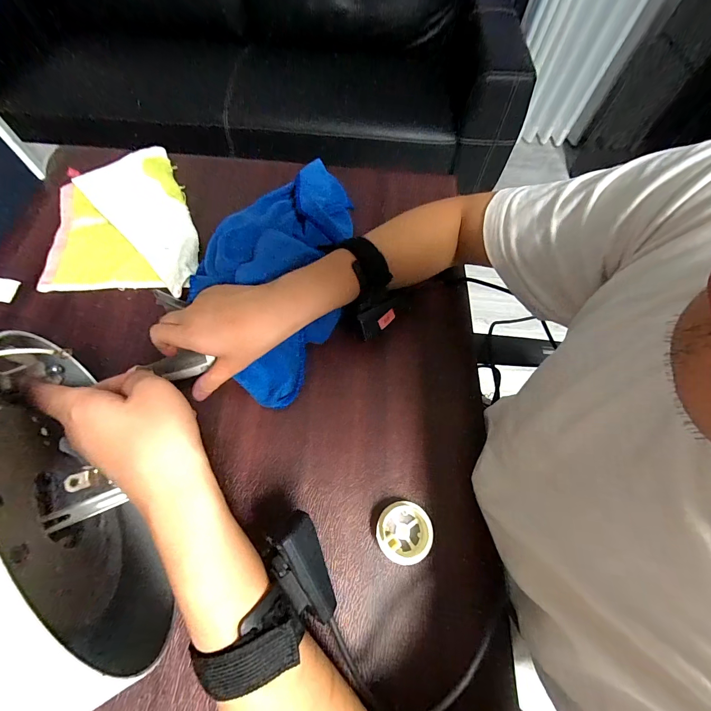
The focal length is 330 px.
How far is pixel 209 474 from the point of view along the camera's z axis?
19.9cm

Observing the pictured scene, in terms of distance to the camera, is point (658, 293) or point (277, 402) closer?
point (658, 293)

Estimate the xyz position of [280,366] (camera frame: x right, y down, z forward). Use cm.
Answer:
(-7.8, 1.2, 34.9)

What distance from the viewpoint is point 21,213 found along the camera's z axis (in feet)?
1.546

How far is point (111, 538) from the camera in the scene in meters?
0.235

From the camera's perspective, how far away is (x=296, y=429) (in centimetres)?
33.6

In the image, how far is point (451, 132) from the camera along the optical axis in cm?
123.9

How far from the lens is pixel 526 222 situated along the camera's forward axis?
0.296 metres

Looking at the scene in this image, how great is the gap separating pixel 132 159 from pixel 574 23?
8.223 ft

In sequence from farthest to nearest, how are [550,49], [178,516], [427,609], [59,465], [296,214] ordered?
1. [550,49]
2. [296,214]
3. [427,609]
4. [59,465]
5. [178,516]

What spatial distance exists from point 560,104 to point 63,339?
109.77 inches

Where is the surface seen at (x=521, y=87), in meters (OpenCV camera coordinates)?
(0.564, -0.911, 1.139)

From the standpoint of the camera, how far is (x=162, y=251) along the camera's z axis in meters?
0.415

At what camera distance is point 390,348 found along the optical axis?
0.370m

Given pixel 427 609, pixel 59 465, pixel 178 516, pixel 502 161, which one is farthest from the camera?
pixel 502 161

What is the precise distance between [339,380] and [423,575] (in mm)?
195

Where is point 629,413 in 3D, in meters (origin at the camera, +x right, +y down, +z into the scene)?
(0.149, 0.031, 0.182)

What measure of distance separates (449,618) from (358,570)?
0.285 ft

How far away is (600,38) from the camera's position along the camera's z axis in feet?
6.218

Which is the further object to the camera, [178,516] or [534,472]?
[534,472]

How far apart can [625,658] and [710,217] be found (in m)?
0.231

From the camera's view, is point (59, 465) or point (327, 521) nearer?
point (59, 465)

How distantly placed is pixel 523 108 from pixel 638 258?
1.369m
